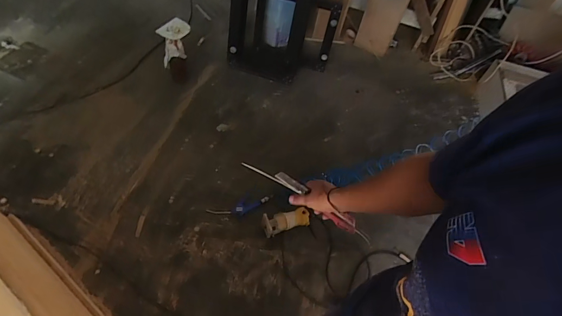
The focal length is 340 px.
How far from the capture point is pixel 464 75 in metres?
2.195

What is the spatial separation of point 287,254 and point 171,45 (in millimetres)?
1075

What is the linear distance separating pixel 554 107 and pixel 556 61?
7.677 ft

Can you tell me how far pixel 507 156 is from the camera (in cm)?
24.0

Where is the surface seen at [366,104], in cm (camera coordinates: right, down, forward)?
(48.4, -30.3, 192.0)

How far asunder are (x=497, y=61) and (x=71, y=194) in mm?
2359

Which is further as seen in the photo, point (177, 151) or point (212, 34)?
point (212, 34)

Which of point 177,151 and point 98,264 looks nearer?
point 98,264

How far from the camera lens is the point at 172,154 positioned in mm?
1548

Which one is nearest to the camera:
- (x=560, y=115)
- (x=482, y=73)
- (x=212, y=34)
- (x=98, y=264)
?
(x=560, y=115)

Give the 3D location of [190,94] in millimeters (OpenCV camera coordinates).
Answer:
(-462, -326, 1733)

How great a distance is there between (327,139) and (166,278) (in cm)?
99.0

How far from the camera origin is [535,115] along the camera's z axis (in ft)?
0.766

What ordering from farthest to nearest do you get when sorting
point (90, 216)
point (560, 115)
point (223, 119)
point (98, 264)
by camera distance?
point (223, 119) > point (90, 216) > point (98, 264) > point (560, 115)

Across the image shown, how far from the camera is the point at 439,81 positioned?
2.135 metres

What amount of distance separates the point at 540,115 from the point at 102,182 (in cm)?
159.2

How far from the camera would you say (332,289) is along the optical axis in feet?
4.380

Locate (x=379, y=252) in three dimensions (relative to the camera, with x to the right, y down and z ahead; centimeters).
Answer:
(41.4, 39.8, 142.4)

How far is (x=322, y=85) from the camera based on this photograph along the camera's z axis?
182.5 cm

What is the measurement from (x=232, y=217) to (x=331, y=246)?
1.430ft

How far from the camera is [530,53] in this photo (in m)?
2.205

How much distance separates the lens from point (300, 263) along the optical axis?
1.350 meters

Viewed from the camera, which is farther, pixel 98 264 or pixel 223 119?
pixel 223 119
